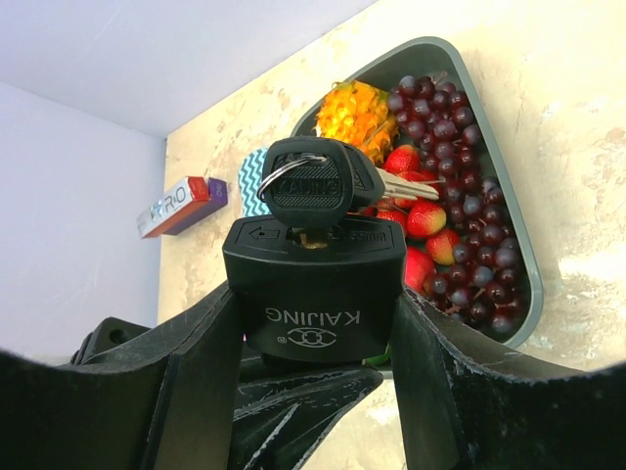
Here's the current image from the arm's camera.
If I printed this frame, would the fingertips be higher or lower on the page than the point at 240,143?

Lower.

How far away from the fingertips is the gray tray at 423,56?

14.9 inches.

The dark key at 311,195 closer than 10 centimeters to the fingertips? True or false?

True.

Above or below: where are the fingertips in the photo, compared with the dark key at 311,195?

Below.

